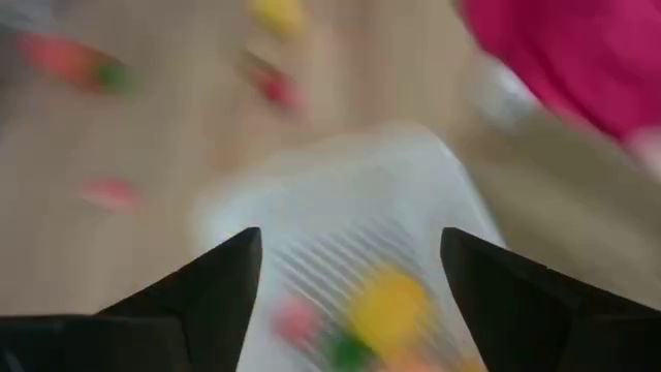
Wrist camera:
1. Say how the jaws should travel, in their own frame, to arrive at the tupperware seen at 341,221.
Left by 0.1 in, down by 2.6 in, forward by 5.6 in.
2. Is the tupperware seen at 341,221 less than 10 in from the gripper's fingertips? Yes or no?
Yes.
